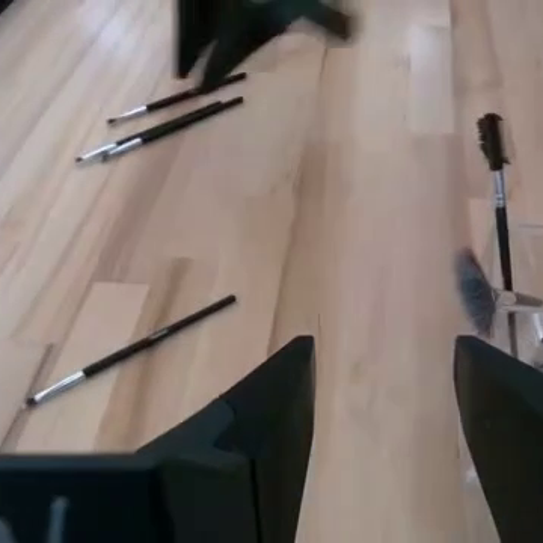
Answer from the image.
how far ahead along the gripper direction is the thin brush handle at [183, 323]
A) 204 mm
B) 448 mm
A
For alignment with the thin brush handle at [183, 323], what lateral step should the arm take?
A) left 120 mm
B) right 120 mm
A
